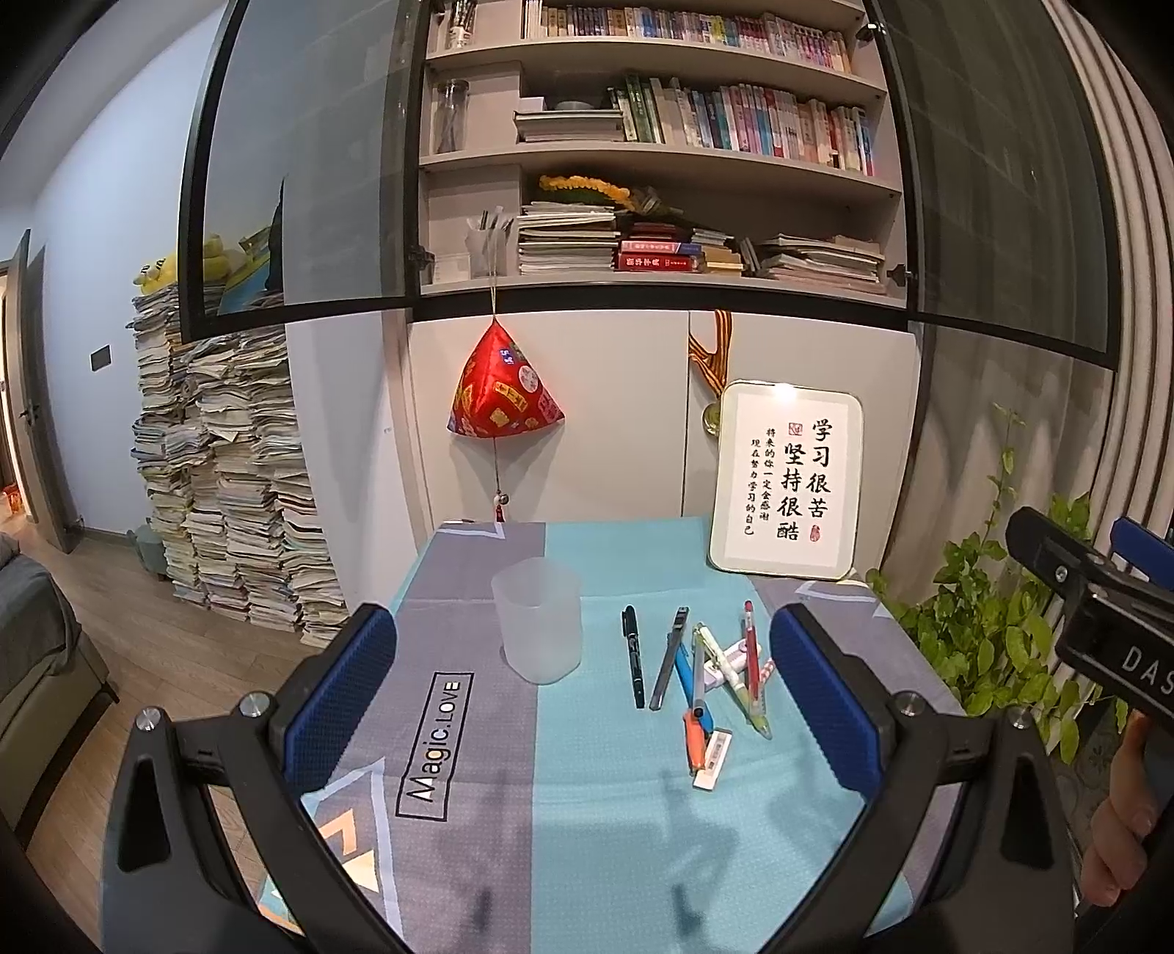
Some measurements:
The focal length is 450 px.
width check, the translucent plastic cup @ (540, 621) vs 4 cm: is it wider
yes
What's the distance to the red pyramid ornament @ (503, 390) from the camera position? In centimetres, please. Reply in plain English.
The camera is separated from the red pyramid ornament @ (503, 390) by 68.2 cm.
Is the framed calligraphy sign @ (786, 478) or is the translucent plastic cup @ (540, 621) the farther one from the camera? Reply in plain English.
Depth comparison of the framed calligraphy sign @ (786, 478) and the translucent plastic cup @ (540, 621): the farther is the framed calligraphy sign.
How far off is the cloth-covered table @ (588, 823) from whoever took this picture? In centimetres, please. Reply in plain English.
Relative to the camera, the cloth-covered table @ (588, 823) sits at a depth of 24.8 cm.
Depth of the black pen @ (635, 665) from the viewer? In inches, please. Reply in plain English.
The distance from the camera to the black pen @ (635, 665) is 15.7 in.
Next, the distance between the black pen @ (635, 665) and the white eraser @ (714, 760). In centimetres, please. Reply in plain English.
The distance separating the black pen @ (635, 665) and the white eraser @ (714, 760) is roughly 13.1 cm.
